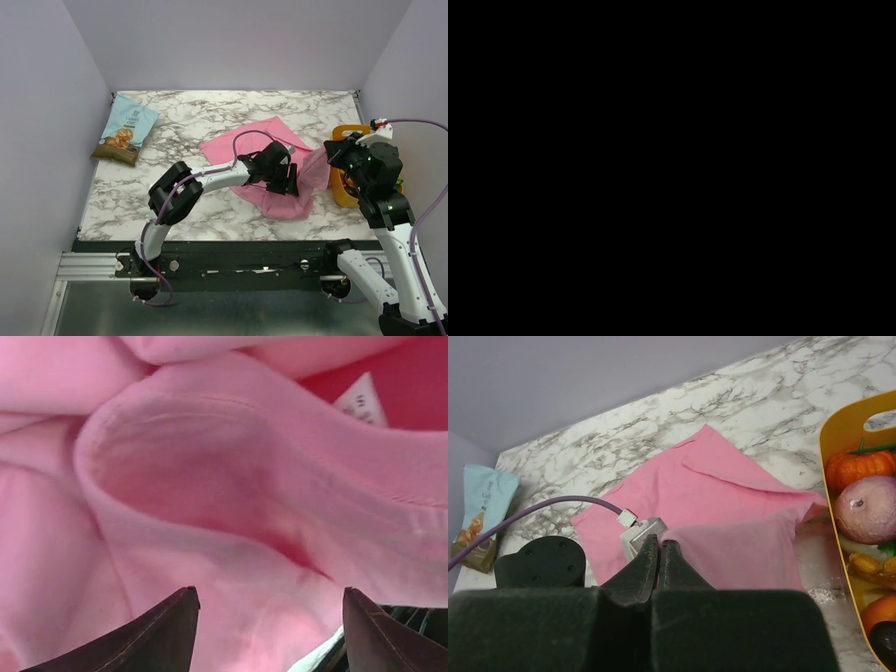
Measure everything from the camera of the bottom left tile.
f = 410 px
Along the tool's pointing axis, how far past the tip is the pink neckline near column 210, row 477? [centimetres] 4.3 cm along the approach axis.
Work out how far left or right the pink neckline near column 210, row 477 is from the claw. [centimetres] 2.3 cm left to line up with the pink neckline near column 210, row 477.
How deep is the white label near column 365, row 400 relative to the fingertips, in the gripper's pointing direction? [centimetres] Close to 2.7 cm.
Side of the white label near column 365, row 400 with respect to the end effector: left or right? The white label near column 365, row 400? right.
